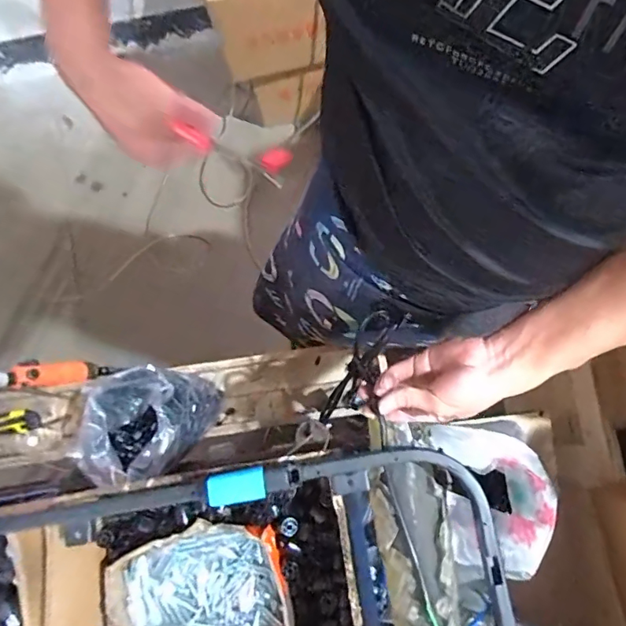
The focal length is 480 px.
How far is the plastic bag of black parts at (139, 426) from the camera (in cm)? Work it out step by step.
Endpoints: (80, 417), (220, 416)
Actual span ~ 21.7 cm
Span in pixels = sqrt((220 - 80)**2 + (417 - 416)**2) = 140 px
Distance from the camera = focal length * actual span / span in pixels = 480 * 21.7 / 140 = 74.4 cm
